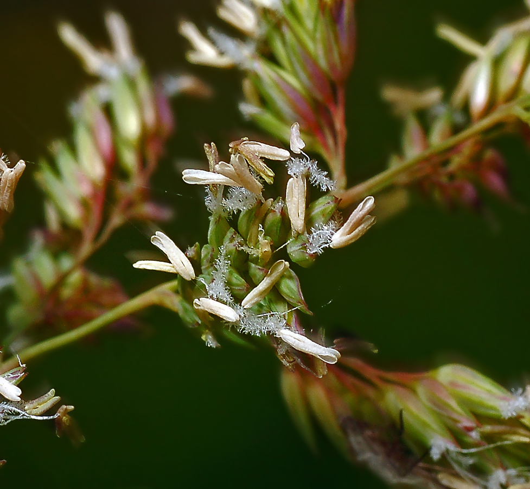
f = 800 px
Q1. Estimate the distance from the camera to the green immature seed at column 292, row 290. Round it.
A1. 4cm.

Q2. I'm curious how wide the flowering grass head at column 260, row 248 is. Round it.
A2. 1cm.

